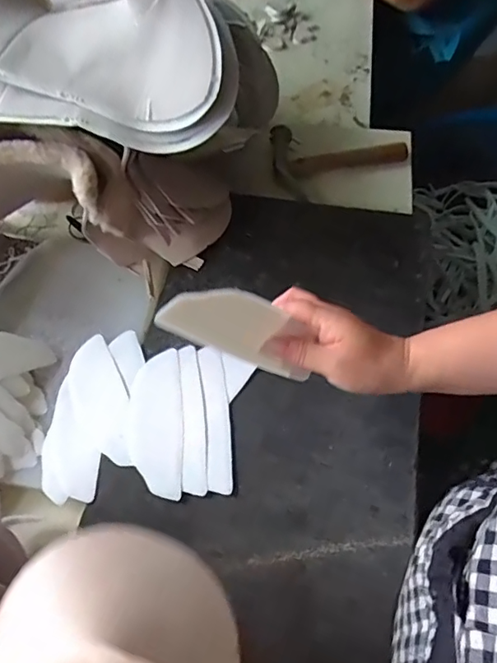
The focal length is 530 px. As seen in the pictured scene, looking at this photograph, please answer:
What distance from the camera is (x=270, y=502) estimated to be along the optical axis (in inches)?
19.26

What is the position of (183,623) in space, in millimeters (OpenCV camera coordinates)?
(-42, 191, 347)

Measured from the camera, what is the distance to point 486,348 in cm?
40.0

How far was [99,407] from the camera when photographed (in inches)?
21.29

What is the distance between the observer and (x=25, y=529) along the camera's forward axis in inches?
19.65

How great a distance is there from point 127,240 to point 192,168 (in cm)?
12.1

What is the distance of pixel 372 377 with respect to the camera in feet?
1.395

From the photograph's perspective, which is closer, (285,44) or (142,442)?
(142,442)

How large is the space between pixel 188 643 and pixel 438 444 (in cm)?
38.0

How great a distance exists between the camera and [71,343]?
1.921 ft

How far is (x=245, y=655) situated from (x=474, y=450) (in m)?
0.331

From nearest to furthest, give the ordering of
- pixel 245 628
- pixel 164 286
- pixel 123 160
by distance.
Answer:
pixel 245 628, pixel 123 160, pixel 164 286

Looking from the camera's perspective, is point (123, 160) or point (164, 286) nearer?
point (123, 160)

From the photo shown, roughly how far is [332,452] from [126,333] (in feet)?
0.825

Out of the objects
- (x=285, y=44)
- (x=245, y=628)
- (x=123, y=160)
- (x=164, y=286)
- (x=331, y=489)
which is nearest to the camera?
(x=245, y=628)

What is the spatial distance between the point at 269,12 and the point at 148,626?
3.121 ft

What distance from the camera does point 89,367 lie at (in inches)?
22.18

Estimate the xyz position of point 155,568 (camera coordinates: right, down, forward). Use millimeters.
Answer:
(-65, 164, 367)

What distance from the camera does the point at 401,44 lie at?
967 millimetres

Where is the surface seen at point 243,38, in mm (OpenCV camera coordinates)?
(-7, -368, 664)

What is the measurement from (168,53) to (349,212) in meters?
0.285

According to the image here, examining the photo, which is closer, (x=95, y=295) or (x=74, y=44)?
(x=74, y=44)

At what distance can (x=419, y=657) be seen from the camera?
0.346 meters
